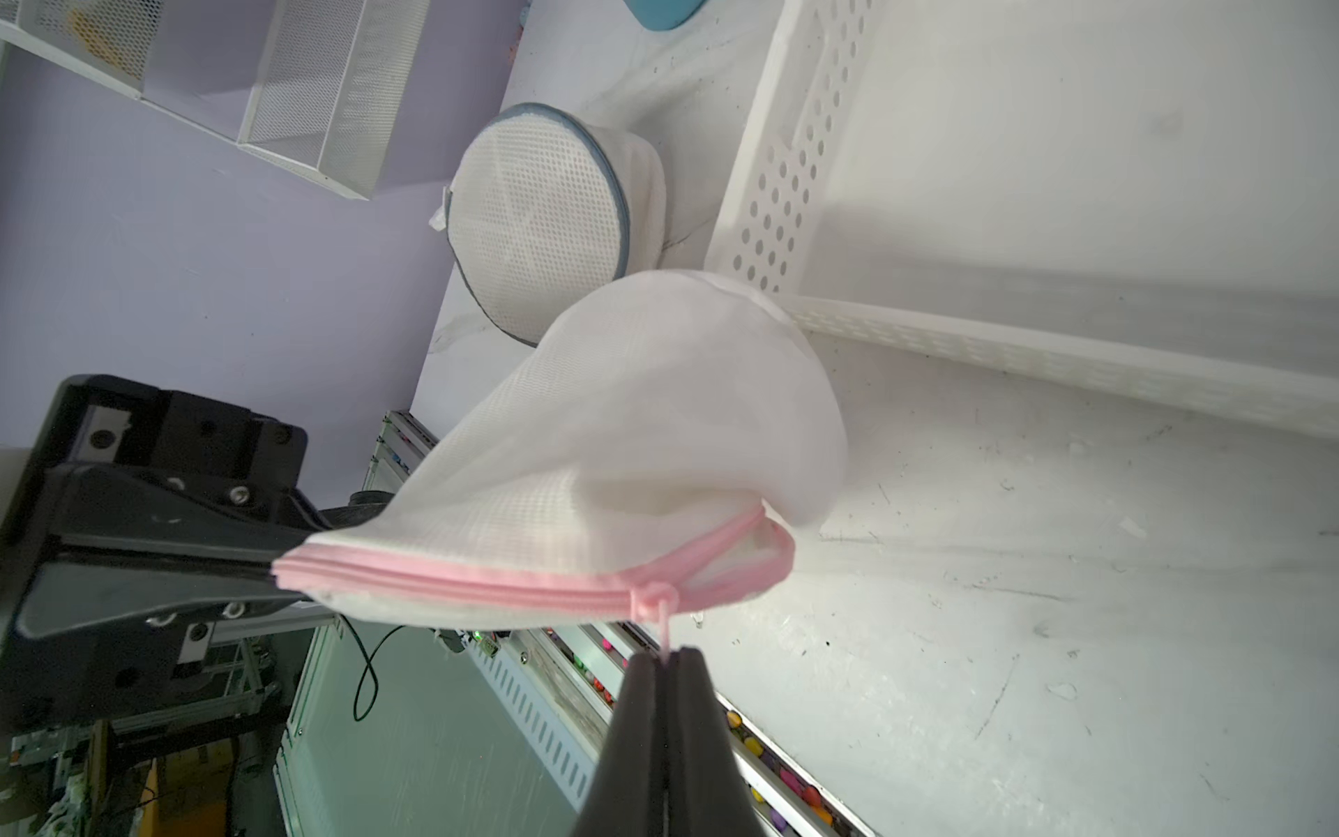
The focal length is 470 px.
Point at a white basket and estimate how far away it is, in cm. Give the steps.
Location: (309, 82)
Endpoints: (262, 61), (399, 102)
Size in the image = sqrt((399 - 262)^2 + (102 - 61)^2) = 143 px
Actual size: about 15.5 cm
Depth = focal length * actual size / size in the image = 470 * 15.5 / 143 = 50.9 cm
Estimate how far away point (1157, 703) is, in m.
0.192
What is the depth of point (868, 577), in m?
0.267
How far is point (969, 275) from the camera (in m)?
0.257
